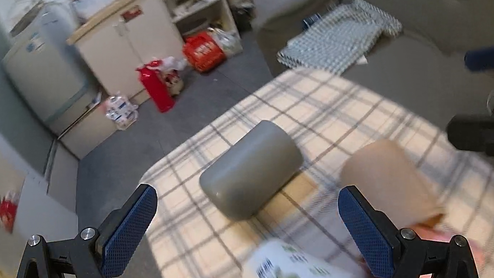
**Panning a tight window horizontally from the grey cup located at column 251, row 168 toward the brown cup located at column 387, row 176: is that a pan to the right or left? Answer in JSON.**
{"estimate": "right"}

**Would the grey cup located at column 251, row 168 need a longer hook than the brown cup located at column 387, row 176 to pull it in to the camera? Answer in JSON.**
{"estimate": "yes"}

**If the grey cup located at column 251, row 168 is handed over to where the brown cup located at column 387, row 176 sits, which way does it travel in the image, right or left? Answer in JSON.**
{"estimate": "right"}

